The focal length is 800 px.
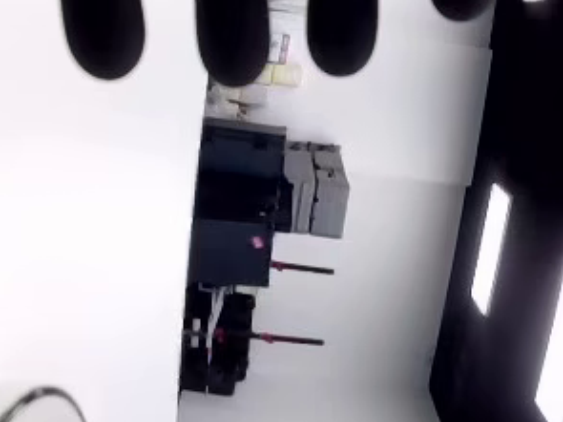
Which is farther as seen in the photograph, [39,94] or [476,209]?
[476,209]

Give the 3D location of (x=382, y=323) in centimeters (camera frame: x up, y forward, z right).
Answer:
(-71.8, 501.2, 63.3)

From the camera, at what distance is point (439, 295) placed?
500.2 centimetres

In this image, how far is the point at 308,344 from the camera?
4.981 meters

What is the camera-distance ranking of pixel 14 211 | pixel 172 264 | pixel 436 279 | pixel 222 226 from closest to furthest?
pixel 14 211 < pixel 172 264 < pixel 222 226 < pixel 436 279

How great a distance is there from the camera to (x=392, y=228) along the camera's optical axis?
4.789m

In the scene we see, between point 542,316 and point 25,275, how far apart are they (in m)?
4.025

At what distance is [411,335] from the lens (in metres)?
5.081

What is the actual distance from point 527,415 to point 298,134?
202.6 cm

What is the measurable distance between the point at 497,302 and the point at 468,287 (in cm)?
38.3

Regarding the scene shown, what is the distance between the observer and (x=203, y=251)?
12.168 feet

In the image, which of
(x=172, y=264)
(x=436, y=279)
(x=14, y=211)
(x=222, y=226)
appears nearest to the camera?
(x=14, y=211)

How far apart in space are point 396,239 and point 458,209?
434mm

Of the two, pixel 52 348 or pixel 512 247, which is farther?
pixel 512 247

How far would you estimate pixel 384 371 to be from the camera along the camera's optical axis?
5155 millimetres

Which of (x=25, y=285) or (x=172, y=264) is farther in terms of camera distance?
(x=172, y=264)

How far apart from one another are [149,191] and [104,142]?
0.421 ft

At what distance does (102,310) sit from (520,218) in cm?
419.5

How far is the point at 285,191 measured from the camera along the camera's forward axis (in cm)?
396.7

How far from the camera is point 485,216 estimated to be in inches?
183.54

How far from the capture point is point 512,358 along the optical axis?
165.96 inches

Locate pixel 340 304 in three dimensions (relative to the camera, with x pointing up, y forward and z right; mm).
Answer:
(-581, 4923, 360)

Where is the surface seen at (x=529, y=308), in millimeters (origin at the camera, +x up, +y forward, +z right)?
(-532, 4086, 1309)
